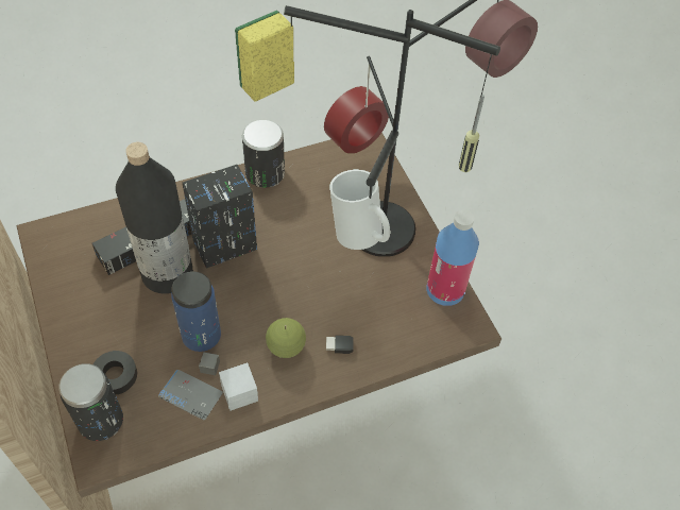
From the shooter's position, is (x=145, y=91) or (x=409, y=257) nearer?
(x=409, y=257)

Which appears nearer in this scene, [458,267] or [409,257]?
[458,267]

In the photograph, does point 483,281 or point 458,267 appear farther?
point 483,281

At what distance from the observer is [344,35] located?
2.68 metres

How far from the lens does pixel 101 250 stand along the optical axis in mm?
1386

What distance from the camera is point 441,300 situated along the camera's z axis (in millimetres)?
1382

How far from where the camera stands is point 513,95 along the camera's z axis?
8.381 ft

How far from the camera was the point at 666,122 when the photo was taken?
2510mm

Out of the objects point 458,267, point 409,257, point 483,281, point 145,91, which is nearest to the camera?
point 458,267

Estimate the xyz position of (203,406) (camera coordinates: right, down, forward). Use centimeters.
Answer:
(-21.1, 23.5, 127.2)

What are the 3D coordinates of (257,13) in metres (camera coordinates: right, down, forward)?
(-0.274, -0.806, 2.732)

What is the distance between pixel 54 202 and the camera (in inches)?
88.58

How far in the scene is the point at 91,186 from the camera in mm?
2286

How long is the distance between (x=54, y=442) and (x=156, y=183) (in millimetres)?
439

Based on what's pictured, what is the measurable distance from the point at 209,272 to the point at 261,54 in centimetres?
45.2

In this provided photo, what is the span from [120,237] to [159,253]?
0.15 metres

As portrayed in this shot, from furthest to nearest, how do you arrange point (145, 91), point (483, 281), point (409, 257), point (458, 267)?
1. point (145, 91)
2. point (483, 281)
3. point (409, 257)
4. point (458, 267)

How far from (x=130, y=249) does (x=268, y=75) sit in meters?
0.43

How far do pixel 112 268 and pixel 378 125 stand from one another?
52.4cm

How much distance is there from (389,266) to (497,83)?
1.34 meters

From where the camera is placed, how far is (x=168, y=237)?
1269mm

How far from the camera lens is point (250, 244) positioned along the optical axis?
4.670 feet

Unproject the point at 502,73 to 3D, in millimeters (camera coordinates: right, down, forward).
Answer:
(249, -278, 1252)
